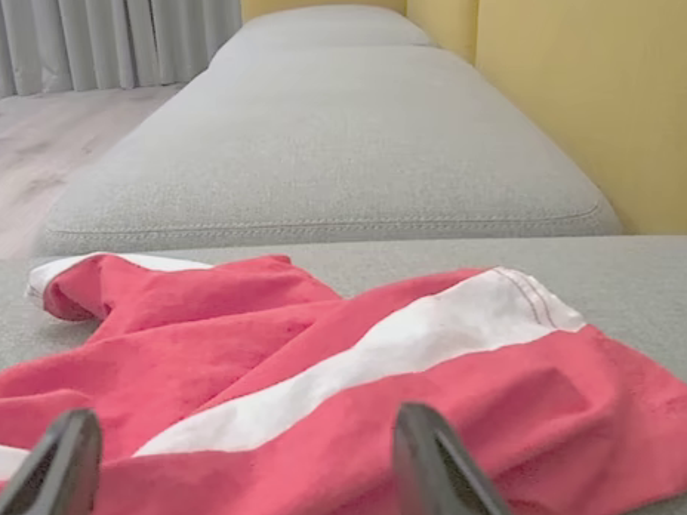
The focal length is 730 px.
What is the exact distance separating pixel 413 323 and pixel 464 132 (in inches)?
23.68

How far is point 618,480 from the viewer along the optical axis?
0.765 ft

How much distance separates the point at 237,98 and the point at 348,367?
0.859m

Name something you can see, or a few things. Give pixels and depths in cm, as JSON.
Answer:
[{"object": "shorts", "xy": [249, 490], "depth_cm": 17.4}]

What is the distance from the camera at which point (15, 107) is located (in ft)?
11.115

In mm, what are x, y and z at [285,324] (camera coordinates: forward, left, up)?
(266, 21, -25)

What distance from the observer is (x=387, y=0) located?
110.92 inches

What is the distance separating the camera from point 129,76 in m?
3.769

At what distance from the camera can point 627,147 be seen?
2.617 ft

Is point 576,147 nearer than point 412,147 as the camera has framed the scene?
No

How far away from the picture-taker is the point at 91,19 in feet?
12.035

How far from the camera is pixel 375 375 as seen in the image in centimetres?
22.4

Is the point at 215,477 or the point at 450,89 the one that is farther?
the point at 450,89

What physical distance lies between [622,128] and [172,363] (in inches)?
26.93

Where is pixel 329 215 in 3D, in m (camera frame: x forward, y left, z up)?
(0.658, 0.014, 0.036)

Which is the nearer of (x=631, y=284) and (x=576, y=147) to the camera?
(x=631, y=284)

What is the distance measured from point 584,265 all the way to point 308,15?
2.180 meters

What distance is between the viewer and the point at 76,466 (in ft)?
0.299
